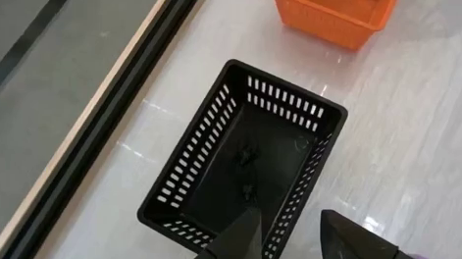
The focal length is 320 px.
### The black basket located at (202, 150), left or right of the fingertips, and how much, in mm? No need to be exact.
66 mm left, approximately.

### Estimate how much forward motion is left before the fingertips come level with the black basket. Answer in mm. No need to be exact.
I'd say 182 mm.

